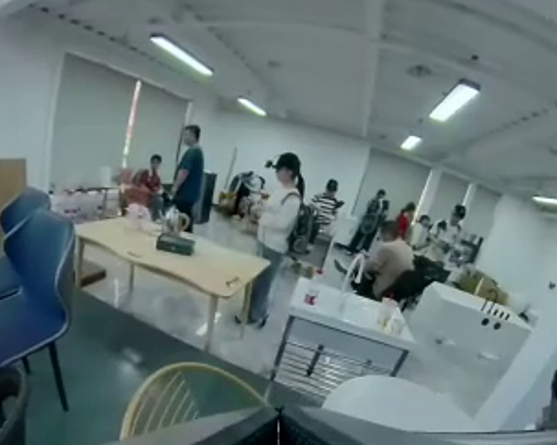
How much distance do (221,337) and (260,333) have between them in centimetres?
34.7

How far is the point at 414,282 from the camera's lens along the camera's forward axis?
2152 millimetres

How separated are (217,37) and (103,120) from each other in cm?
211.3

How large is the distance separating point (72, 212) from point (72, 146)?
0.918 metres

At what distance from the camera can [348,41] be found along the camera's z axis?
7.604ft

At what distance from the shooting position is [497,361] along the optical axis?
8.001 feet

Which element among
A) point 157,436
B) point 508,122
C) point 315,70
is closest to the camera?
point 157,436

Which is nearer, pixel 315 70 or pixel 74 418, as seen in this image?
pixel 74 418

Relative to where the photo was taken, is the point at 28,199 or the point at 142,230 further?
the point at 142,230

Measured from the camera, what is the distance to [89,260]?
2.539 metres

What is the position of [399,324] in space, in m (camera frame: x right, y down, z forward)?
(0.623, 0.508, 1.286)

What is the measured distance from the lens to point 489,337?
247.0 cm

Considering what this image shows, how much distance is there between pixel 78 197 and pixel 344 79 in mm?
3707

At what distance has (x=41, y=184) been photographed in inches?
119.46

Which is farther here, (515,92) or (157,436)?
(515,92)

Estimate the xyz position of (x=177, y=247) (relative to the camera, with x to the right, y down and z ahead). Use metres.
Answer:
(-0.639, 0.147, 1.702)

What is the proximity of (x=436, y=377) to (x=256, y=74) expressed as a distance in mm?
4221

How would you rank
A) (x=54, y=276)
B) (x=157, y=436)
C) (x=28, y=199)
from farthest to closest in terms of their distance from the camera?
1. (x=28, y=199)
2. (x=54, y=276)
3. (x=157, y=436)

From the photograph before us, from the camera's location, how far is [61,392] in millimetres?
817

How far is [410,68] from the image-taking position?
237.3cm

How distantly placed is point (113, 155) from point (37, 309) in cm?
385.4

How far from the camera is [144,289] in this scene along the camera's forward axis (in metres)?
2.429

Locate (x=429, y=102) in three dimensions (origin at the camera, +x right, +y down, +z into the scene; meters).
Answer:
(1.653, -1.385, 2.839)
